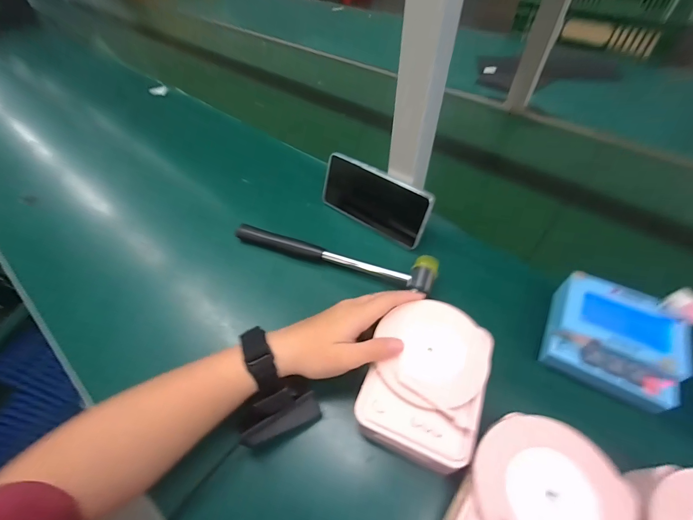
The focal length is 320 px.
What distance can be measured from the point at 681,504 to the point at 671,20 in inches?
48.71

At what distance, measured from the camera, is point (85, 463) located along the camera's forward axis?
0.825 ft

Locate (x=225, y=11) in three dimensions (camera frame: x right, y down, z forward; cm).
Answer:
(-51.2, -104.9, 135.8)

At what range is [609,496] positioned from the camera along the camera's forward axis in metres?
0.224

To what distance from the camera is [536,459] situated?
241 mm

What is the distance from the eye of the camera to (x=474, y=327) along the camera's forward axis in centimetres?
30.4

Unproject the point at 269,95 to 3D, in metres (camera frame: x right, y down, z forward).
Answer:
(-0.201, -0.433, 0.844)

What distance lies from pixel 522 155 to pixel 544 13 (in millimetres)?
258

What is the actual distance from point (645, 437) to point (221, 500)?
403 millimetres

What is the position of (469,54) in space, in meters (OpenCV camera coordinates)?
(0.314, -0.522, 0.819)

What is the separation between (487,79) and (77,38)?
1.633 m

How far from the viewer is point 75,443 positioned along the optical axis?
9.94 inches

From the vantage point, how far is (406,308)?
12.56 inches

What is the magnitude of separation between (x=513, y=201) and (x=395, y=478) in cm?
49.0

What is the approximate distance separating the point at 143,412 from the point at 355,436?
19.2 cm

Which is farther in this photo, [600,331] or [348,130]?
[348,130]

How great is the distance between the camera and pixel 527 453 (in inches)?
9.58

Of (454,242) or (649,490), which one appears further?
(454,242)

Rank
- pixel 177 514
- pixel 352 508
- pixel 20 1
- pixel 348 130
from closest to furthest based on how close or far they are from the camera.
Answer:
pixel 177 514 < pixel 352 508 < pixel 348 130 < pixel 20 1

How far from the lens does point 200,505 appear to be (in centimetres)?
26.6

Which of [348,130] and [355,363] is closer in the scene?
[355,363]

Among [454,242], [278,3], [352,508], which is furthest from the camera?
[278,3]

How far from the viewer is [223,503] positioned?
273 mm
